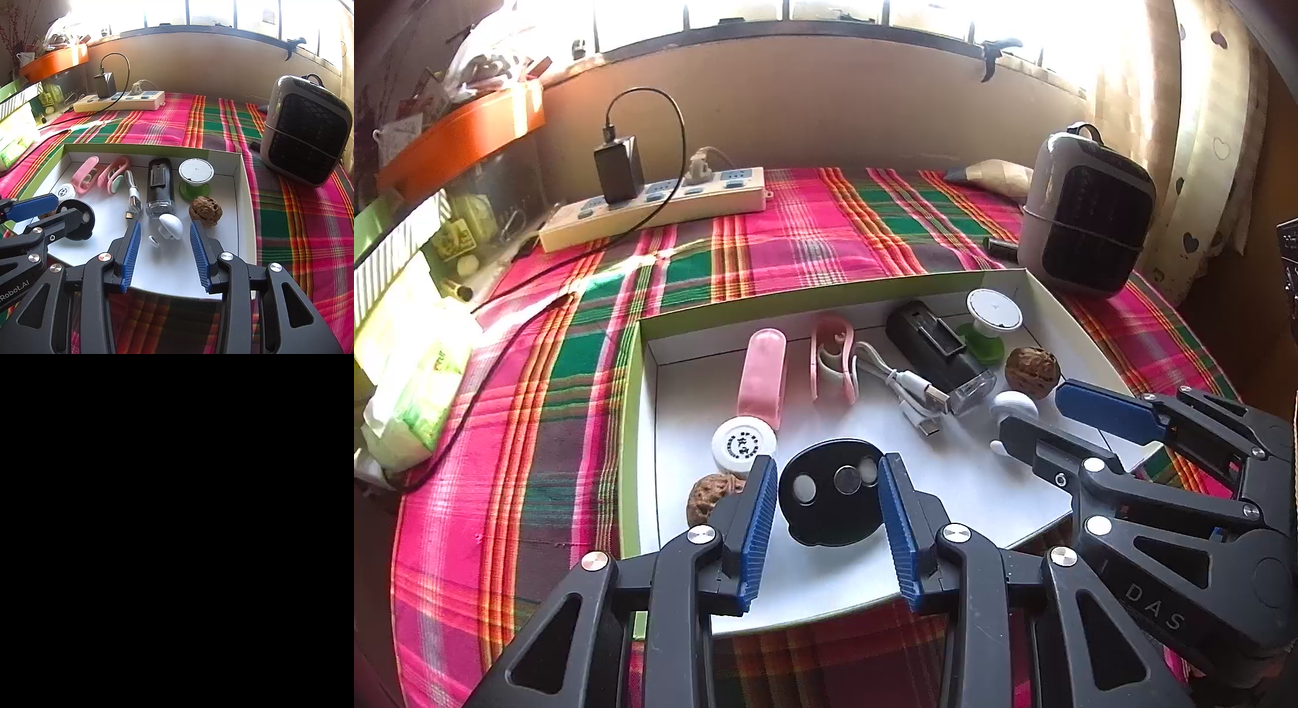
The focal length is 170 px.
distance camera to the bright pink-and-green plaid cloth seen at (170, 122) (centimetres):
30.3
further back: the spot at (120, 245) or the cream plastic power strip seen at (121, 101):
cream plastic power strip seen at (121, 101)
camera-to-spot at (211, 266) distance (centimetres):
7.1
extra camera distance the spot at (125, 51) compared to the spot at (186, 306) (centimetres):
32.6
estimated depth of the spot at (260, 227) (centimetres):
15.1
distance from the bright pink-and-green plaid cloth seen at (170, 122) to the cream plastic power strip seen at (121, 101) (centimetres):
14.5
distance camera to the spot at (51, 105) (centimetres):
42.0
d(the spot at (186, 306), the spot at (120, 245)) (centimetres):
7.6
